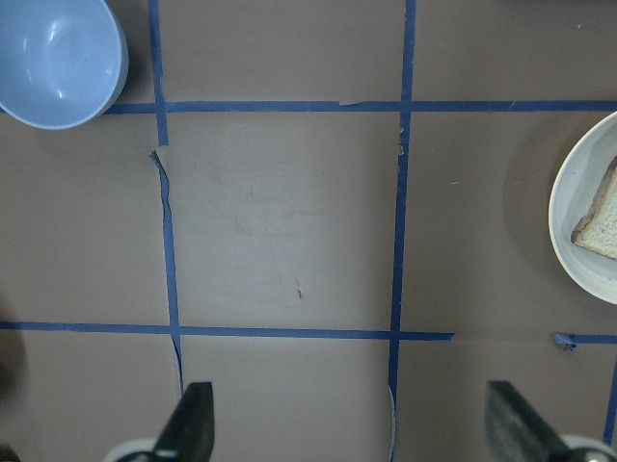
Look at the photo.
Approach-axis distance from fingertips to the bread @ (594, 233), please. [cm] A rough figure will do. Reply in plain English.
Along the gripper's pointing direction, the bread @ (594, 233) lies ahead of the fingertips by 28 cm.

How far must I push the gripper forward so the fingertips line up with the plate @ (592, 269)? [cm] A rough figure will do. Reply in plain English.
Measured along the approach axis, the fingertips are short of the plate @ (592, 269) by 29 cm.

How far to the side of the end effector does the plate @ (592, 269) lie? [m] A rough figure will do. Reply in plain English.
The sideways correction needed to align the end effector with the plate @ (592, 269) is 0.27 m right.

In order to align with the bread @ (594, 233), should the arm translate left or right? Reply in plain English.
The bread @ (594, 233) is positioned to the gripper's right.

